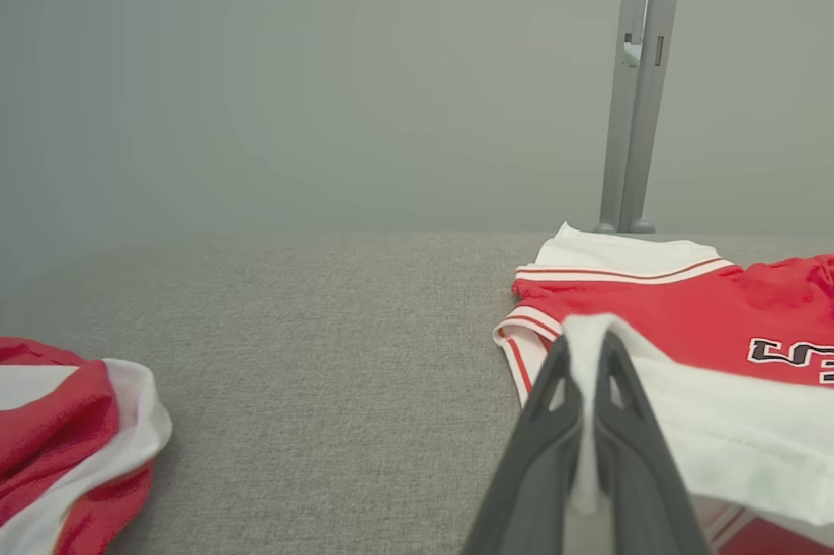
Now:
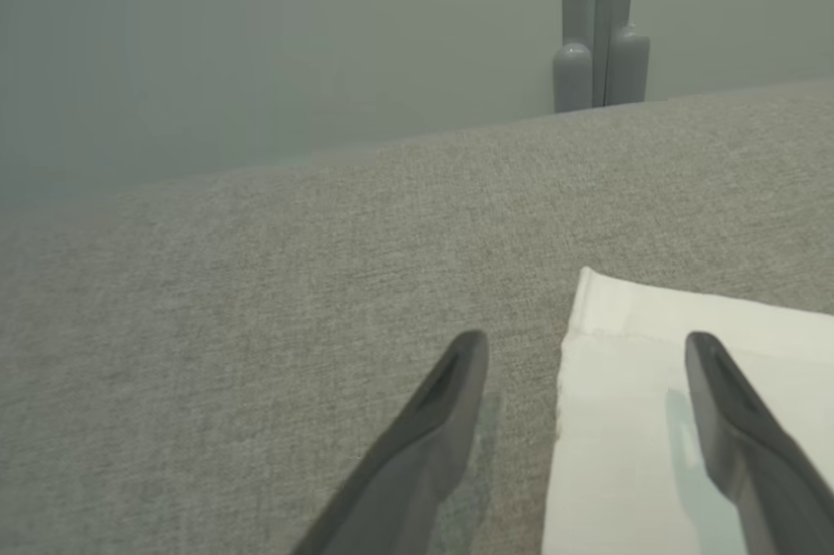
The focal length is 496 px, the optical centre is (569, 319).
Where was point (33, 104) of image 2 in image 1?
[276, 211]
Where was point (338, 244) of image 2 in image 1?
[484, 245]
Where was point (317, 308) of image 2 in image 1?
[477, 257]
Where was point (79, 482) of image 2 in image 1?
[396, 282]
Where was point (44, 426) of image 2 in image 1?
[379, 271]
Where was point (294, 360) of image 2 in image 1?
[470, 266]
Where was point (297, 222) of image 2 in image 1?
[467, 239]
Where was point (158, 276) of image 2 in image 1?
[415, 245]
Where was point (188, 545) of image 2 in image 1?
[436, 296]
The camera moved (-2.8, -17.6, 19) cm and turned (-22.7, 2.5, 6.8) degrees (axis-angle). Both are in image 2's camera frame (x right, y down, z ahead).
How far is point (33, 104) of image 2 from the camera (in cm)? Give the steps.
Match in image 1: (276, 211)
Lens distortion: too large to triangulate
Depth by eye ~ 38.6 cm
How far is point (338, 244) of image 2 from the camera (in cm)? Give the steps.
Match in image 1: (484, 245)
Lens distortion: small
Without the rotation = (484, 245) rotated by (22.7, -2.5, -6.8) degrees = (424, 32)
Parallax in y = 32 - 244 = -212 px
Pixels from centre = 32 - 319 = -287 px
Depth = (focal length * move down - pixels from centre * move ahead) / parallax = (496 * (-17.6) - (-287) * 19) / (-212) = (-8729.6 - (-5453)) / (-212) = -3276.6 / (-212) = 15.5 cm
